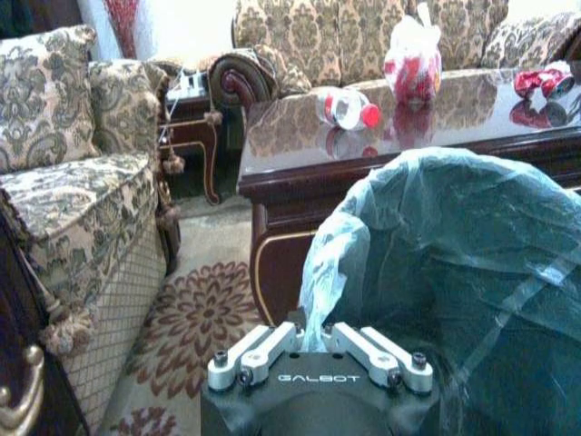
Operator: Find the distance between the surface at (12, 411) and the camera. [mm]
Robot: The surface at (12, 411) sits about 475 mm away.
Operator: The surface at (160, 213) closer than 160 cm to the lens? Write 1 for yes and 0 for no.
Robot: 1
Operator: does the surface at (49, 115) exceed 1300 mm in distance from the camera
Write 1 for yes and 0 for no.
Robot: 0
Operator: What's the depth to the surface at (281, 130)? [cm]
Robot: The surface at (281, 130) sits about 69.9 cm away.
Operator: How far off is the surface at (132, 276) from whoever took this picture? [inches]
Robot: Close to 36.0 in.
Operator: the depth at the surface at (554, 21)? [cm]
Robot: That's 170.6 cm.
